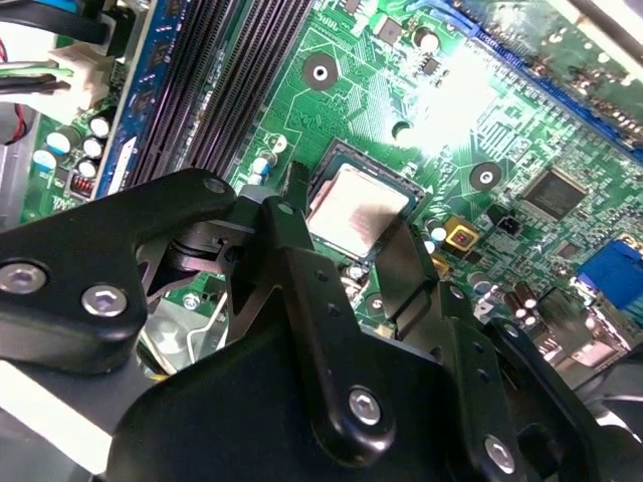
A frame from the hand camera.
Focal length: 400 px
Question: Find the distance between the point at [579, 319] and the point at [118, 347]. (Unit: m) Roughly is fine.
Answer: 0.18 m

Question: What's the camera's distance to the point at [412, 267] in m? Roughly is fine.
Answer: 0.14 m

Question: So which is further, the point at [579, 319] or the point at [567, 73]?
Answer: The point at [579, 319]

Question: What is the distance between the camera and the point at [187, 390] in m? Roughly is fine.
Answer: 0.06 m

Question: Of the two, the point at [529, 447] and the point at [118, 347], which one is farther back?
Answer: The point at [529, 447]

Question: i need the depth for the point at [293, 104]
(Unit: m) Roughly is fine.
Answer: 0.14 m

